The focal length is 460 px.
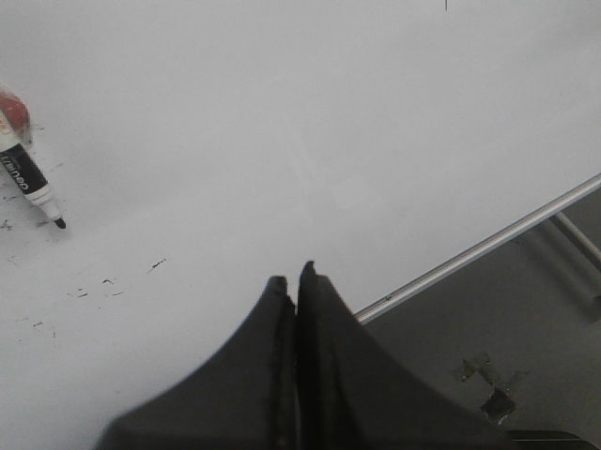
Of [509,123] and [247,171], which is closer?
[247,171]

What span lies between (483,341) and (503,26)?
0.913 metres

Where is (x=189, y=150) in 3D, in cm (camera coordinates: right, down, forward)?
(-7.8, -3.7, 32.1)

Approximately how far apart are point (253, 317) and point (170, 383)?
1.097ft

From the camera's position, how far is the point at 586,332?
110.6cm

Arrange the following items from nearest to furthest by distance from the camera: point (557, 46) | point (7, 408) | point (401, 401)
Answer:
point (401, 401) < point (7, 408) < point (557, 46)

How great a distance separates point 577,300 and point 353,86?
1074 millimetres

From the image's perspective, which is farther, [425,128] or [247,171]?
[425,128]

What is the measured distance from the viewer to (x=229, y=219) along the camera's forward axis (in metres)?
0.353

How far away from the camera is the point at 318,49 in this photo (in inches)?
12.93

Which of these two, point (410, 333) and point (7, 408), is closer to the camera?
point (7, 408)

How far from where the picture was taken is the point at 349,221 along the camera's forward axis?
397mm

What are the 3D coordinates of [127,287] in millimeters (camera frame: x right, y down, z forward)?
(-129, 62, 343)

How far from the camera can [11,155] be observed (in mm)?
254

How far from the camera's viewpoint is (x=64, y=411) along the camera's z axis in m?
0.362

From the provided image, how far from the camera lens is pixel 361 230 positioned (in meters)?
0.405

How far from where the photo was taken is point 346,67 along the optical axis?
1.119 ft

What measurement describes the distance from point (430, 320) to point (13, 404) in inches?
38.17

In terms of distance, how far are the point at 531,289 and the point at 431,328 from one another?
27.7 centimetres

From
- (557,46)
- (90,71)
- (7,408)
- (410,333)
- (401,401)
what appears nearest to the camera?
(401,401)

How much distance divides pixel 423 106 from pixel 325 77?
0.093m

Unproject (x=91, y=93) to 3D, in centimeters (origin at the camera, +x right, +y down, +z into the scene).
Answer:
(-12.9, -6.8, 28.5)

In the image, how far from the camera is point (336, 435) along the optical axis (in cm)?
6.6
